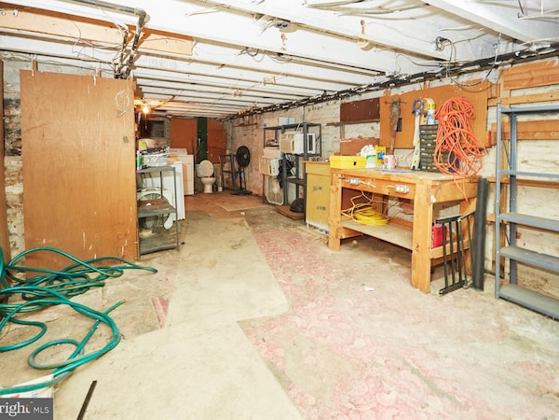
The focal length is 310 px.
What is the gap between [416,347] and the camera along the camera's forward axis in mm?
1903

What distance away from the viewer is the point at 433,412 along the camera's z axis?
1.43m

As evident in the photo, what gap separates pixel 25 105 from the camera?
9.37ft

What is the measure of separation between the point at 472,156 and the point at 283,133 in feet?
11.9

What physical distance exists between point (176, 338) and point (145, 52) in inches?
104

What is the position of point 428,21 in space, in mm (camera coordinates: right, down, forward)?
(1209, -1534, 2517)

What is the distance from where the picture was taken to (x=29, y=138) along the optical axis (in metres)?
2.90

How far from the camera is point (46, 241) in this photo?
3034mm

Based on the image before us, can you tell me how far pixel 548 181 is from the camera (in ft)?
8.30

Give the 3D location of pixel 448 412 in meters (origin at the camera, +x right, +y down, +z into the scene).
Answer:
(0.78, 0.93, 1.43)

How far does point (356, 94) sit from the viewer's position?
4572mm

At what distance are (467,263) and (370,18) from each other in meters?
2.36

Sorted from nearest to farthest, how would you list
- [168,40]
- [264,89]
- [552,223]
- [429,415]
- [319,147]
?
[429,415] < [552,223] < [168,40] < [264,89] < [319,147]

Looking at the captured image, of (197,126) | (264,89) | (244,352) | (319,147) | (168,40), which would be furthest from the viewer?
(197,126)

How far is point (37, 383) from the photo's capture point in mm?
1416

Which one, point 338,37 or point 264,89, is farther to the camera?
point 264,89

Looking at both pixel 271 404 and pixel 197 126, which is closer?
pixel 271 404

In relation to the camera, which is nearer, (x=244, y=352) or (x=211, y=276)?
(x=244, y=352)

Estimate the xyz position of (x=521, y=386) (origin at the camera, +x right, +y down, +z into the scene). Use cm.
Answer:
(124, 91, 159)

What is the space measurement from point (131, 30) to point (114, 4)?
2.31 feet

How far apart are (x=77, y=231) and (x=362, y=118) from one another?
376 cm

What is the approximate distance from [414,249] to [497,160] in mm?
960

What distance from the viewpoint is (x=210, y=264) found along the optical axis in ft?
11.0
